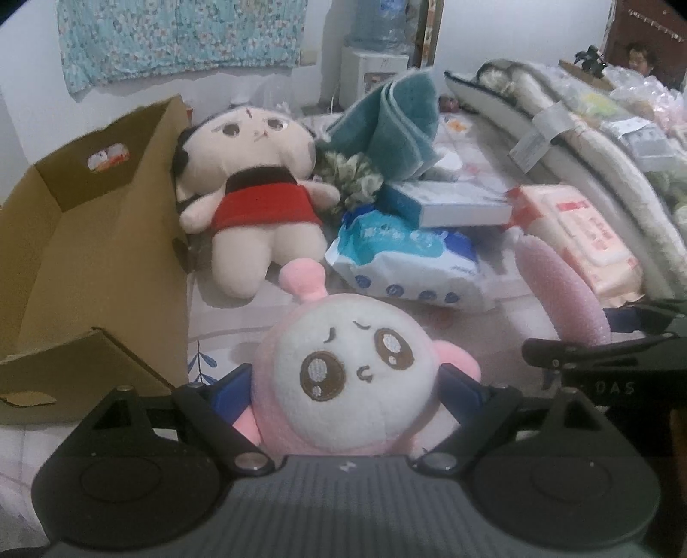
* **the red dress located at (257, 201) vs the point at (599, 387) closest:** the point at (599, 387)
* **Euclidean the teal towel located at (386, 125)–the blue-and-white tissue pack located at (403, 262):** 13.6 cm
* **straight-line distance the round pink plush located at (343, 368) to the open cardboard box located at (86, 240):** 43.1 cm
